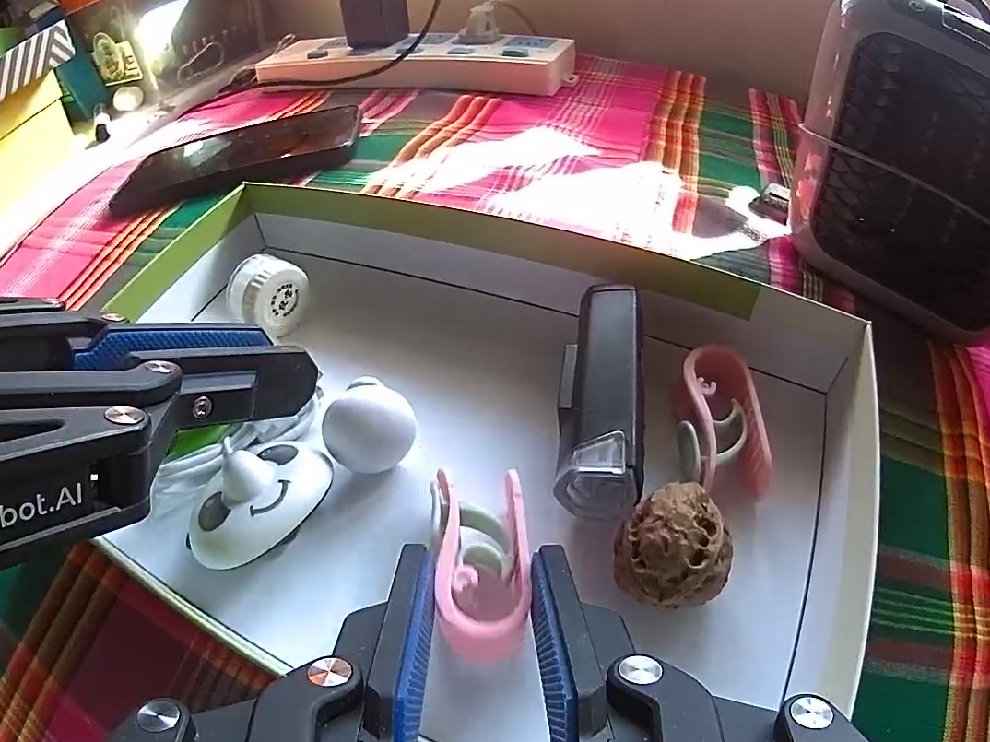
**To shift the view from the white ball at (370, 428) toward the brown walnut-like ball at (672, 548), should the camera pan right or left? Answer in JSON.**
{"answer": "right"}

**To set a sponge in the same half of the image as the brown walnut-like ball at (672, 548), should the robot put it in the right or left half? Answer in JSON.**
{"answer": "right"}

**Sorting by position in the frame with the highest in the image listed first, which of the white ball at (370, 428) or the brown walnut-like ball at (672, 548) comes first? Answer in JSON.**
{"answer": "the white ball"}

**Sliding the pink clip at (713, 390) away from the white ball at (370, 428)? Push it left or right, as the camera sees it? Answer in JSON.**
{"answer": "right"}

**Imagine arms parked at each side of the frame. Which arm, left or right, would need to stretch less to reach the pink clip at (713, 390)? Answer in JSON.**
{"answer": "right"}

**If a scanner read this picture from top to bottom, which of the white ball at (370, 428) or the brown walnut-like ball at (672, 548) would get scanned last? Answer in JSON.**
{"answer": "the brown walnut-like ball"}

